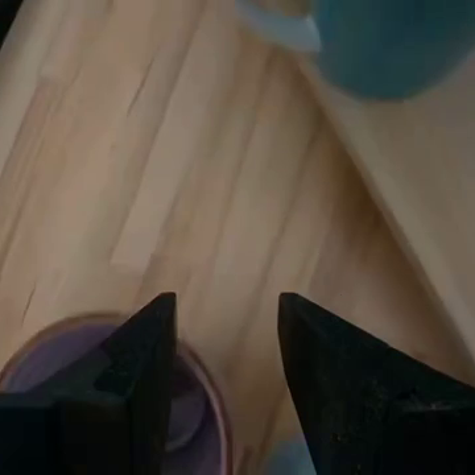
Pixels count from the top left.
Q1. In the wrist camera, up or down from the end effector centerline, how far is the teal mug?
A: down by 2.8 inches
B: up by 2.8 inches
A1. B

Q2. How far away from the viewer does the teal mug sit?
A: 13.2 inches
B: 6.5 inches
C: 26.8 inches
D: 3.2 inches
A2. B

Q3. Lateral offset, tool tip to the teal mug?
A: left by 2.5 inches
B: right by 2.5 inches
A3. B

